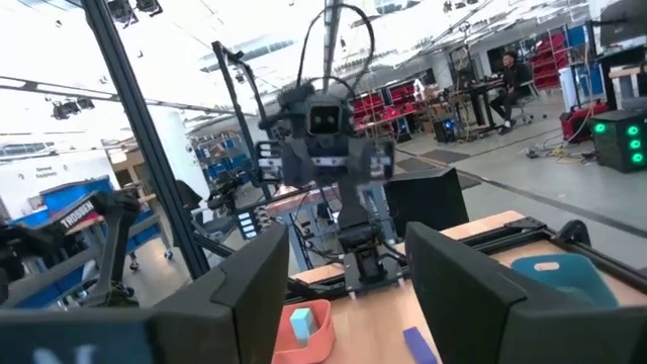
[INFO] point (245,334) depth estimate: 6.1 centimetres
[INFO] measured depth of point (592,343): 4.2 centimetres
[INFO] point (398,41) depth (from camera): 521.7 centimetres
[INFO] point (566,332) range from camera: 4.6 centimetres
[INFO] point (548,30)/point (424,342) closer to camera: point (424,342)
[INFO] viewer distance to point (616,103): 331.9 centimetres
